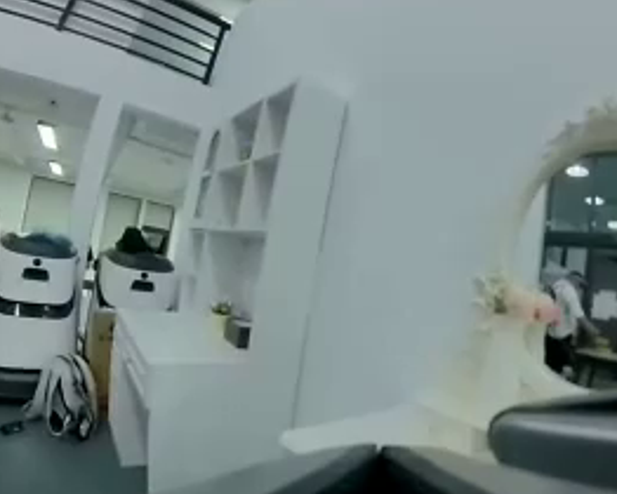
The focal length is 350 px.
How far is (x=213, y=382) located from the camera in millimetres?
1186

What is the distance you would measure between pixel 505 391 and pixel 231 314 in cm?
127.2

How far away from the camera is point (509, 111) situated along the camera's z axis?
2.797 feet

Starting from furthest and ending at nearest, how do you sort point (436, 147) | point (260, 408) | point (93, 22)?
point (93, 22) → point (260, 408) → point (436, 147)

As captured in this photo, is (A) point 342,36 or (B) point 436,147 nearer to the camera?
(B) point 436,147

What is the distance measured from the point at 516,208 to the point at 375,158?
0.61m

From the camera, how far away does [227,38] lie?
3.53 metres

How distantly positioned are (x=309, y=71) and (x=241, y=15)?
2273 millimetres

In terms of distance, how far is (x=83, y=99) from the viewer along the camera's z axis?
2896 millimetres

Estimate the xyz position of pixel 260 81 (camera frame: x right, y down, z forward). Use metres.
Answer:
(-0.351, -1.140, 2.361)

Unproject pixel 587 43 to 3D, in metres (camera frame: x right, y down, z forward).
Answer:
(0.700, -0.556, 0.686)

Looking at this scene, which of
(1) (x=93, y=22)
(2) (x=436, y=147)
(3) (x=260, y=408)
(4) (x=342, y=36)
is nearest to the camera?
(2) (x=436, y=147)

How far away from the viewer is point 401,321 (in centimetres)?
101.7

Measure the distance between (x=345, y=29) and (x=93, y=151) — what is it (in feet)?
7.77

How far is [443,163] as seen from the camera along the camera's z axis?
1.01 m

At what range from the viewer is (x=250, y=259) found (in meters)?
1.65

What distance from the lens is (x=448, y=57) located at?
3.511ft

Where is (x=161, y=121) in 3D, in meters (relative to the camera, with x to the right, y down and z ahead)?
(-1.441, -1.218, 3.333)

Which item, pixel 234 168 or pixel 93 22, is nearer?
pixel 234 168

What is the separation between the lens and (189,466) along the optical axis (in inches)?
43.94

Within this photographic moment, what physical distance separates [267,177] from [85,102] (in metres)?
2.56

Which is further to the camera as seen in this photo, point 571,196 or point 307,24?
point 307,24

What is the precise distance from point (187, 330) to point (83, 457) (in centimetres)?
84.2
